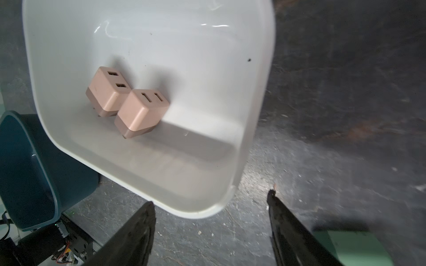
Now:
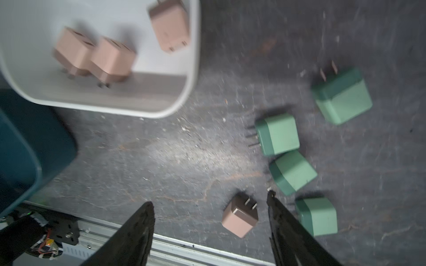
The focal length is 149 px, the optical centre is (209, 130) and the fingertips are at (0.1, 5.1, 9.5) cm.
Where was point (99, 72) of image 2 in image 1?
[123, 126]
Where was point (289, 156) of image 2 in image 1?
out of view
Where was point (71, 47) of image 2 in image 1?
[102, 89]
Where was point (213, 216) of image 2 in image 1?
out of view
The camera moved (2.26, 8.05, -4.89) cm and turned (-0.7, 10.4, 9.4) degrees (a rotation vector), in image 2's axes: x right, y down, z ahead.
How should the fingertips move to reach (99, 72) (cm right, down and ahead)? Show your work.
In image 1: (123, 126)
Lens distortion: small
With the camera's turn undone = (123, 126) rotated by (0.7, -10.4, -9.4) degrees = (83, 142)
Disparity in y = 142 - 72 = 70 px
Pixels from centre = 142 - 130 = 12 px
Depth = (focal length × move down - pixels from centre × move ahead) / disparity = (149 × 8.05 - 12 × (-4.89)) / 70 = (1199.45 - (-58.68)) / 70 = 1258.13 / 70 = 18.0 cm
Right of the camera ≈ -13.4 cm
Down from the camera ≈ -6.4 cm
Offset = (right, down, depth) - fingertips = (-13.4, -6.4, 18.0) - (0.1, 5.1, 9.5) = (-13.5, -11.5, 8.5) cm
If I closed now, would that point be between the fingertips? no
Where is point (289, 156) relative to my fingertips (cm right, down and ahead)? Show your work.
In image 1: out of view, so can't triangulate
Estimated depth ≈ 20.2 cm
Right of the camera ≈ 10.7 cm
Down from the camera ≈ 3.4 cm
Offset = (right, down, depth) - fingertips = (10.7, 3.4, 20.2) - (0.1, 5.1, 9.5) = (10.6, -1.7, 10.7) cm
If I closed now, would that point be between the fingertips? no
